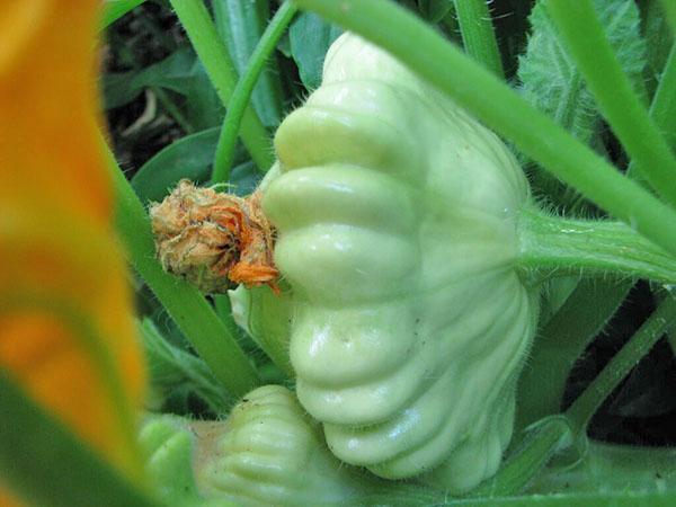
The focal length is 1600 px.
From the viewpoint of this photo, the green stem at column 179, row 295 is 37.2 centimeters away.
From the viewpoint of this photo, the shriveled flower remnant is 35.4 centimeters away.
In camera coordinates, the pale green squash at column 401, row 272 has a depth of 34.2 centimeters.
